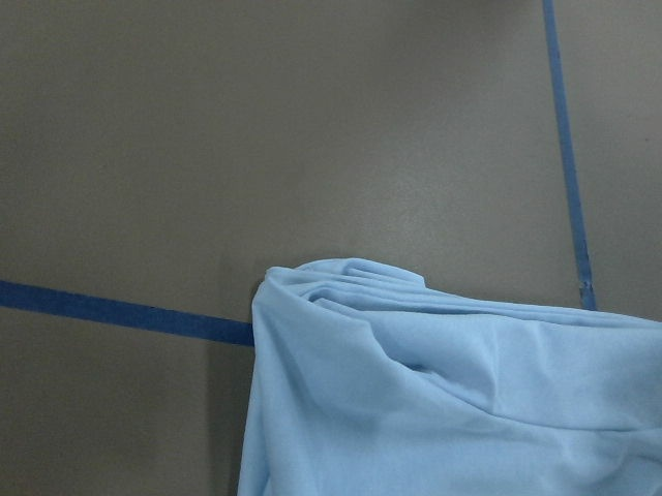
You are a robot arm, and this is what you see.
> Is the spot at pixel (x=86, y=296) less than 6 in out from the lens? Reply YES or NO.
NO
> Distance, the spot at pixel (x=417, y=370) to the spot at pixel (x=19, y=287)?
about 6.7 in
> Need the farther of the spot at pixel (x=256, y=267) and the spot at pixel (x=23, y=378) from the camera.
the spot at pixel (x=256, y=267)
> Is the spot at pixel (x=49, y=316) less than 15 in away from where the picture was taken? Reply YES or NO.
YES
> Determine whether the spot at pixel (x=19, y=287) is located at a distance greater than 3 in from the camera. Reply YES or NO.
YES
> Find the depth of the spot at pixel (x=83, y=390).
about 7.3 in
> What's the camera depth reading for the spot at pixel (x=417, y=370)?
about 8.6 in
